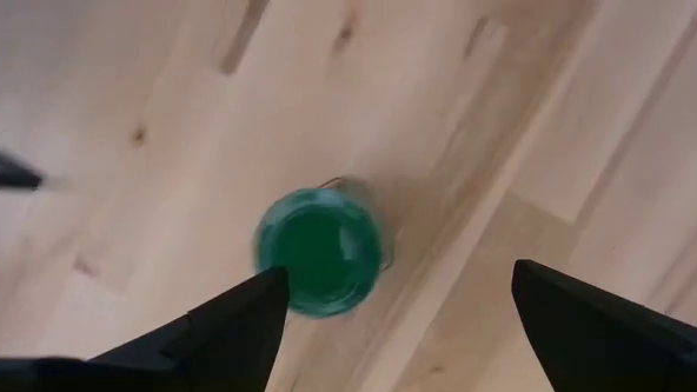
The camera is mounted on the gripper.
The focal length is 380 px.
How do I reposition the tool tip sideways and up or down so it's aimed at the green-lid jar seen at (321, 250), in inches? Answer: 0.9 inches to the left, 0.1 inches up
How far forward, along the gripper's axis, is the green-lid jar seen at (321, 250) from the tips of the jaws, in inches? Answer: About 0.6 inches
